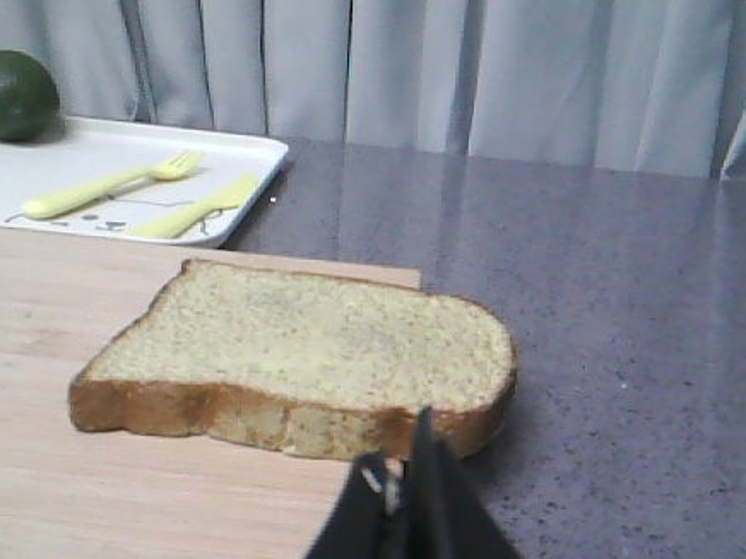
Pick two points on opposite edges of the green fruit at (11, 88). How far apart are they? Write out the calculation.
Actual size ≈ 6.7 cm
Endpoints: (11, 52), (11, 141)
Size in the image = 141 - 52 = 89 px
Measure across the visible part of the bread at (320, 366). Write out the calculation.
Actual size ≈ 14.0 cm
Endpoints: (109, 341), (512, 389)
Size in the image = √((512 - 109)² + (389 - 341)²) = 406 px
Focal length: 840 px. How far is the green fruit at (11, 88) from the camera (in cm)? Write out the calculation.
Distance = focal length × actual size / size in the image = 840 × 6.7 / 89 = 63.2 cm
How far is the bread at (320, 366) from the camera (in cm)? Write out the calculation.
Distance = focal length × actual size / size in the image = 840 × 14.0 / 406 = 29.0 cm
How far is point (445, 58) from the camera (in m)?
0.74
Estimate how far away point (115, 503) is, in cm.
24.1
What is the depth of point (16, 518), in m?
0.23
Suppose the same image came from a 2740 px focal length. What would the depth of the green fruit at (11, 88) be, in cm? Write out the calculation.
Distance = focal length × actual size / size in the image = 2740 × 6.7 / 89 = 206.3 cm
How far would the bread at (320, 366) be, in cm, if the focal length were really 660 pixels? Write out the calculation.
Distance = focal length × actual size / size in the image = 660 × 14.0 / 406 = 22.8 cm
